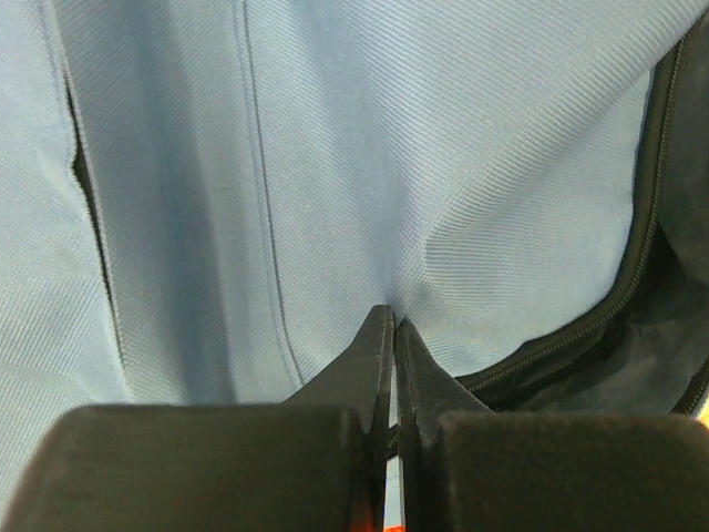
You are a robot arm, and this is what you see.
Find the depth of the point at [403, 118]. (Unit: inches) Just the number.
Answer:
5.7
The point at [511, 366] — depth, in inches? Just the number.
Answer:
7.3
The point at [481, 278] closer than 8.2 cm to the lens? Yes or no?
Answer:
No
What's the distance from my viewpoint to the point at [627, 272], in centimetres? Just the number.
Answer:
18.3
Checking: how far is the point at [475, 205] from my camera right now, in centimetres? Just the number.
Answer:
14.7
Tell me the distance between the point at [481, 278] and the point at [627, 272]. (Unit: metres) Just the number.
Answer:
0.069
